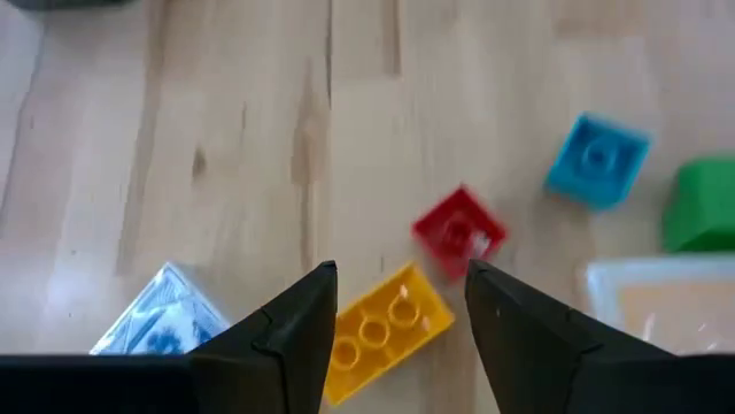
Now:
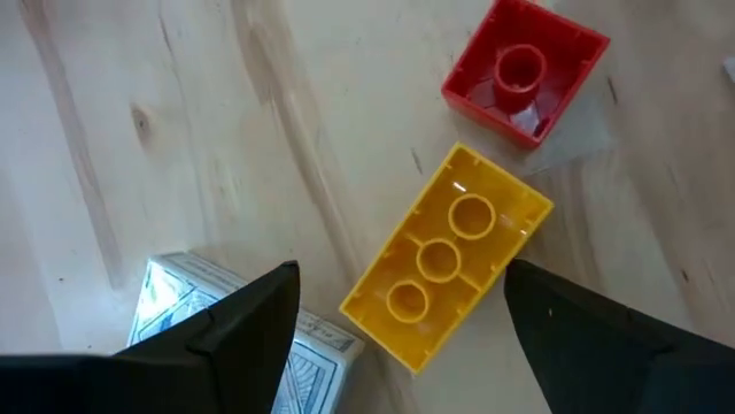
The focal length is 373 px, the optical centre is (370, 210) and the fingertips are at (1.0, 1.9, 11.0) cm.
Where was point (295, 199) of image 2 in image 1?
[290, 256]
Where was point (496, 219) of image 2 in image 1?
[418, 319]
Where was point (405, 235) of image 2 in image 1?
[359, 309]
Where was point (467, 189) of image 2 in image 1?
[407, 294]
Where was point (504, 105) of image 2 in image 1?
[446, 249]
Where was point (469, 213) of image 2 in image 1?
[402, 309]
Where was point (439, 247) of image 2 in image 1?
[377, 324]
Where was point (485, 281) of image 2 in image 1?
[398, 356]
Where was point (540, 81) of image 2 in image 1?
[469, 243]
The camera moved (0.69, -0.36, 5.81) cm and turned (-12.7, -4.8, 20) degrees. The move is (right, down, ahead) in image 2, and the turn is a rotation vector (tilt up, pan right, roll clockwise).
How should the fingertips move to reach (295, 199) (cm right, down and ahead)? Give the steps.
Match in image 1: (290, 256)
Lens distortion: small
Corrected for the turn = (290, 256) rotated by (12.7, 4.8, -20) degrees = (328, 193)
Parallax in x = 328 - 295 = 33 px
Pixels from centre = 328 - 370 = -42 px
Depth = (focal length * move right - pixels from centre * move ahead) / parallax = (373 * 0.69 - (-42) * 5.81) / 33 = (257.37 - (-244.02)) / 33 = 501.39 / 33 = 15.2 cm
Right of the camera = (x - centre x) * depth / focal length = (295 - 370) * 15.2 / 373 = -3.1 cm
Down from the camera = (y - centre y) * depth / focal length = (199 - 210) * 15.2 / 373 = -0.4 cm
Offset = (right, down, depth) - fingertips = (-3.1, -0.4, 15.2) - (1.0, 1.9, 11.0) = (-4.1, -2.3, 4.2) cm
Between the fingers? no
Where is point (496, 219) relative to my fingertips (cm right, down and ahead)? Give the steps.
Match in image 1: (418, 319)
Lens distortion: small
Corrected for the turn = (418, 319) rotated by (12.7, 4.8, -20) degrees = (467, 208)
Parallax in x = 467 - 496 = -29 px
Pixels from centre = 467 - 370 = 97 px
Depth = (focal length * move right - pixels from centre * move ahead) / parallax = (373 * 0.69 - 97 * 5.81) / (-29) = (257.37 - 563.57) / (-29) = -306.2 / (-29) = 10.6 cm
Right of the camera = (x - centre x) * depth / focal length = (496 - 370) * 10.6 / 373 = 3.6 cm
Down from the camera = (y - centre y) * depth / focal length = (219 - 210) * 10.6 / 373 = 0.3 cm
Offset = (right, down, depth) - fingertips = (3.6, 0.3, 10.6) - (1.0, 1.9, 11.0) = (2.6, -1.6, -0.4) cm
Between the fingers? maybe
